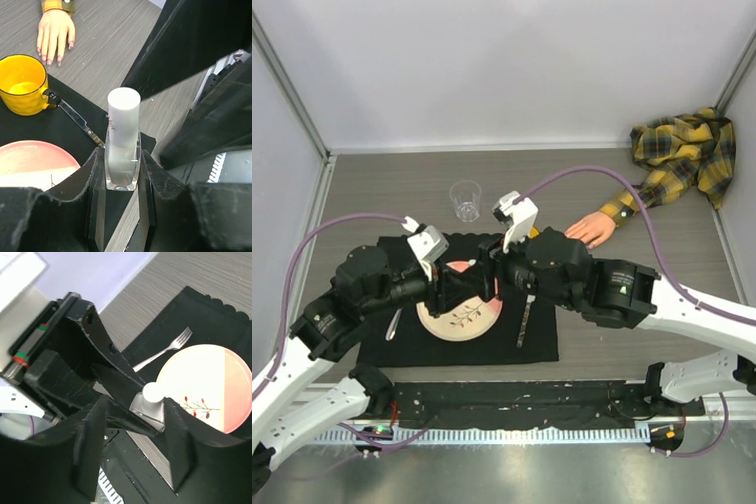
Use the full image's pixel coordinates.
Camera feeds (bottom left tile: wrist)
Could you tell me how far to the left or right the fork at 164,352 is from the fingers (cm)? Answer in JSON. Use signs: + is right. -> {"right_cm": 6.6}
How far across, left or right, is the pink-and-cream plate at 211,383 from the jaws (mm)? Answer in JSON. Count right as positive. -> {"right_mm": 159}
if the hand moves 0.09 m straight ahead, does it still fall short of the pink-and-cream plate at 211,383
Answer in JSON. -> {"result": true}
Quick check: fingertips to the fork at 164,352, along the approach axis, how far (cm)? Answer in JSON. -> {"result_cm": 29.8}
